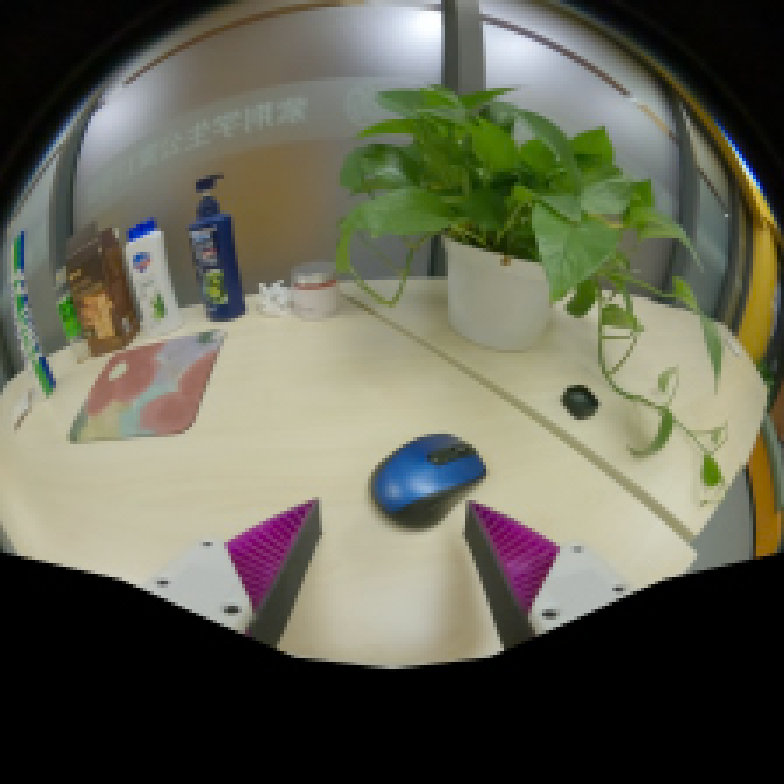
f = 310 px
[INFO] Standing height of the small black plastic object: 2.1 centimeters
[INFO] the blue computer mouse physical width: 5.2 centimeters
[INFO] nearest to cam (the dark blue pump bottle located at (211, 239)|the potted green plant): the potted green plant
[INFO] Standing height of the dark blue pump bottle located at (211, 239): 18.3 centimeters
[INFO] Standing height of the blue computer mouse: 3.9 centimeters
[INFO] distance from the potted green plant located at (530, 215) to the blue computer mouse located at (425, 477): 26.7 centimeters
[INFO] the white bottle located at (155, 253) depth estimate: 32.3 centimeters
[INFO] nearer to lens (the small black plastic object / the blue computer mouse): the blue computer mouse
